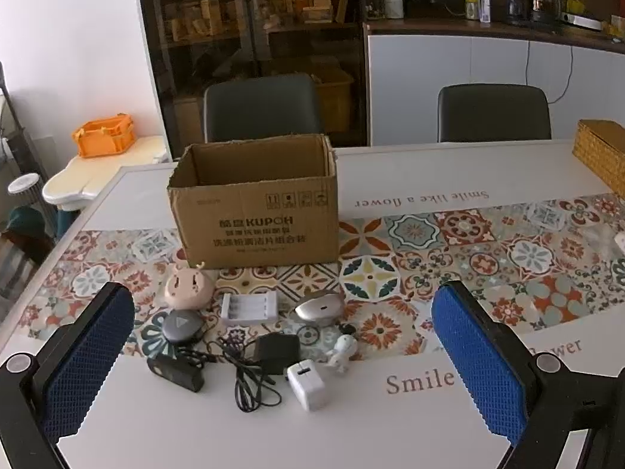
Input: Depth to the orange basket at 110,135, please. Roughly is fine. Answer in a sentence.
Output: The picture puts the orange basket at 110,135 at a depth of 1648 millimetres.
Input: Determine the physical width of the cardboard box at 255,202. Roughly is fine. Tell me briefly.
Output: The cardboard box at 255,202 is roughly 228 millimetres across.
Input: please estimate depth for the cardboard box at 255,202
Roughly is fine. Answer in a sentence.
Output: The camera sees the cardboard box at 255,202 at a depth of 490 millimetres.
